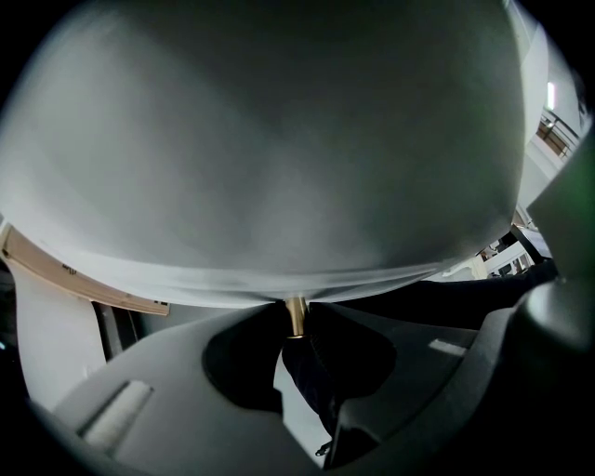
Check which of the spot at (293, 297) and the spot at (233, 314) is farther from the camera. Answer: spot at (293, 297)
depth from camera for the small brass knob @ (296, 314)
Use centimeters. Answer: 9.4
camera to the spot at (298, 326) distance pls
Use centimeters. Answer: 9.1
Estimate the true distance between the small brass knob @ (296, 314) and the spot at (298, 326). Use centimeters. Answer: 0.9
